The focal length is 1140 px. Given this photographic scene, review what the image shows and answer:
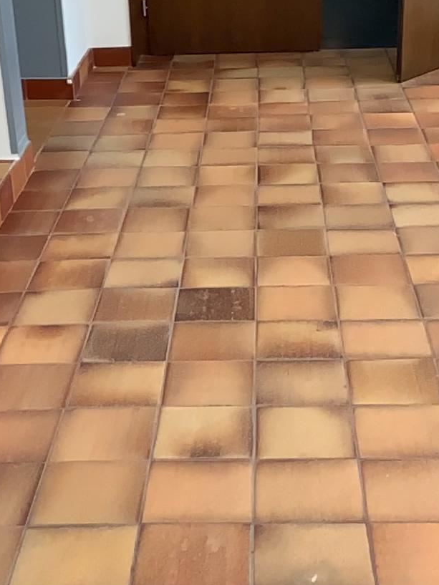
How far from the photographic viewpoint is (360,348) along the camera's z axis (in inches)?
127

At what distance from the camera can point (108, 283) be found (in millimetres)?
3696

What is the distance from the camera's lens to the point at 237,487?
2.64 metres

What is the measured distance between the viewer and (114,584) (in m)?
2.33

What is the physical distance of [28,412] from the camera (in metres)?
2.97

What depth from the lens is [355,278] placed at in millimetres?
3676

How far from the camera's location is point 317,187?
4.49m

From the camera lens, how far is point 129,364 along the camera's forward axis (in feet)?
10.5
